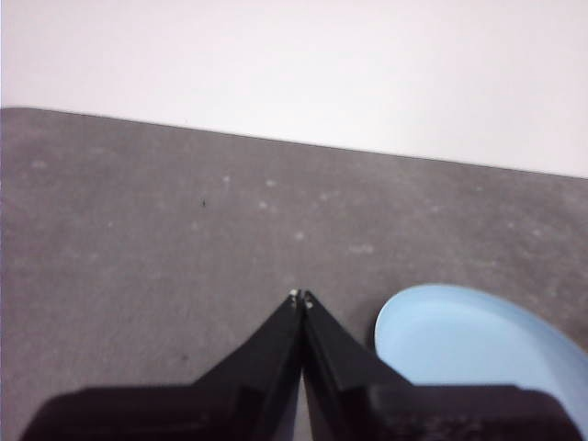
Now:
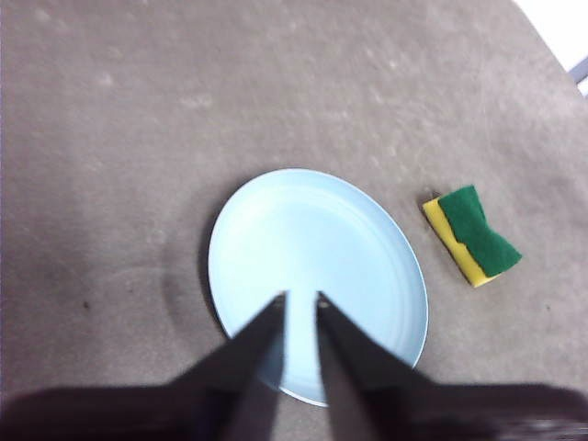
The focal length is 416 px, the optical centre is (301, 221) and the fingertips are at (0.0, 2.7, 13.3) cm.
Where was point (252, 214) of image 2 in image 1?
[410, 319]
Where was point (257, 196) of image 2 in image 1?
[413, 306]
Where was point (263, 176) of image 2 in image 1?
[417, 288]
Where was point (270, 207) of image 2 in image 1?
[426, 317]
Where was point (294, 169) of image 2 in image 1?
[446, 285]
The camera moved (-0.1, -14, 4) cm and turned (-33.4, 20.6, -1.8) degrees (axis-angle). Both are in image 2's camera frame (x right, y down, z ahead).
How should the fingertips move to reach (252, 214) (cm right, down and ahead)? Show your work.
Same point in image 1: (410, 319)
Lens distortion: small
Corrected for the turn = (410, 319) rotated by (33.4, -20.6, 1.8) degrees = (256, 67)
Shift in y = 67 - 214 = -147 px
Pixels from centre = 67 - 221 = -154 px
Depth = (focal length · move down - pixels from centre · move ahead) / shift = (416 · (-14) - (-154) · 4) / (-147) = (-5824 - (-616)) / (-147) = -5208 / (-147) = 35.4 cm
Right of the camera = (x - centre x) · depth / focal length = (252 - 301) · 35.4 / 416 = -4.2 cm
Down from the camera = (y - centre y) · depth / focal length = (214 - 221) · 35.4 / 416 = -0.6 cm
From the fingertips = (right, down, depth) - fingertips = (-4.2, -0.6, 35.4) - (0.0, 2.7, 13.3) = (-4.2, -3.3, 22.1) cm
Would closing now pinch that exact spot? no
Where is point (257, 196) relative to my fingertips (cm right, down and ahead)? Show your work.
Same point in image 1: (413, 306)
Lens distortion: small
Corrected for the turn = (413, 306) rotated by (33.4, -20.6, 1.8) degrees = (259, 54)
Shift in y = 54 - 196 = -142 px
Pixels from centre = 54 - 221 = -167 px
Depth = (focal length · move down - pixels from centre · move ahead) / shift = (416 · (-14) - (-167) · 4) / (-142) = (-5824 - (-668)) / (-142) = -5156 / (-142) = 36.3 cm
Right of the camera = (x - centre x) · depth / focal length = (257 - 301) · 36.3 / 416 = -3.8 cm
Down from the camera = (y - centre y) · depth / focal length = (196 - 221) · 36.3 / 416 = -2.2 cm
From the fingertips = (right, down, depth) - fingertips = (-3.8, -2.2, 36.3) - (0.0, 2.7, 13.3) = (-3.8, -4.9, 23.0) cm
Would closing now pinch that exact spot? no
